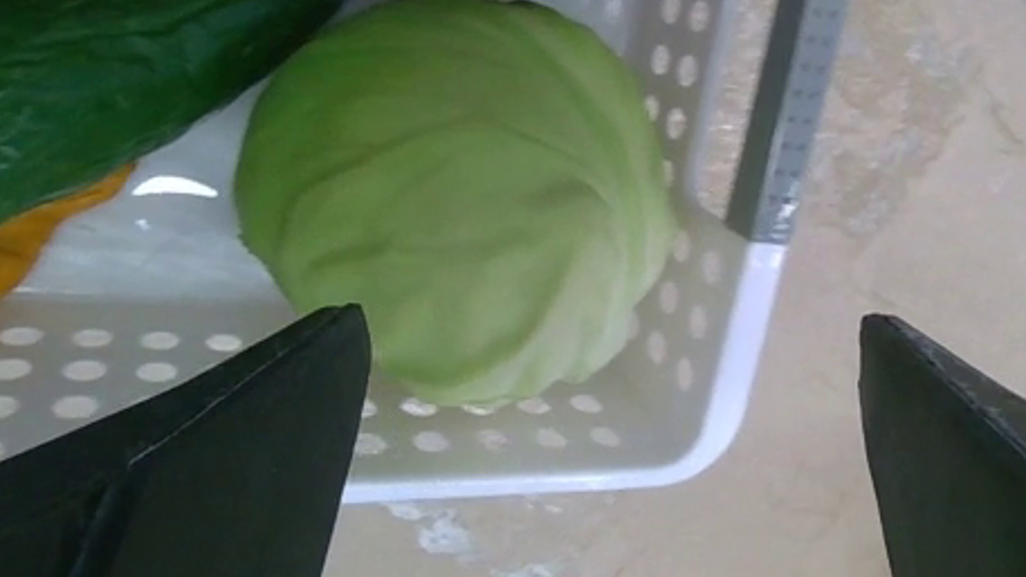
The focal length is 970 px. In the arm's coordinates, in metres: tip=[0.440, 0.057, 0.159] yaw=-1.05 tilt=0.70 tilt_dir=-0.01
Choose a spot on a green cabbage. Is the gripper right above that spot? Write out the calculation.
Green cabbage: at (452, 191)
Where the gripper would land: (524, 235)
Gap right in the image ≈ -0.012 m
Gap up in the image ≈ 0.009 m
Image right, in the arm's axes = (cos(yaw), sin(yaw)) = (cos(-1.05), sin(-1.05)) = (0.498, -0.867)
Image up, in the arm's axes = (-sin(yaw), cos(yaw)) = (0.867, 0.498)
Move = gap right × image right + gap up × image up = -0.012 × (0.498, -0.867) + 0.009 × (0.867, 0.498) = (0.002, 0.015) m
Target = tip + move = (0.440, 0.057) + (0.002, 0.015) = (0.442, 0.072) m
Length of the move = √(0.002² + 0.015²) = 0.015 m
Lined up (within 0.02 m)? 0.015 < 0.02, so yes
